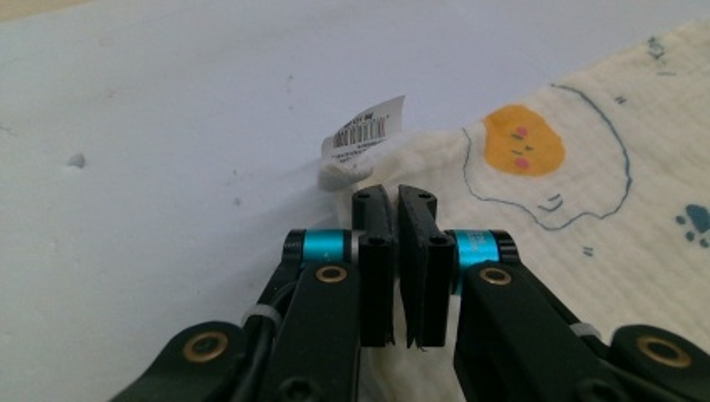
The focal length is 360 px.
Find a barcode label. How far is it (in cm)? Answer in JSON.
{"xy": [364, 129], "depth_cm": 12.3}
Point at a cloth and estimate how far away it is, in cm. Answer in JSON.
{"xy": [586, 218], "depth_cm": 12.9}
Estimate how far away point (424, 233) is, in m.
0.080
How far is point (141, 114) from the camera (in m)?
0.139
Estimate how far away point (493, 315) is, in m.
0.060
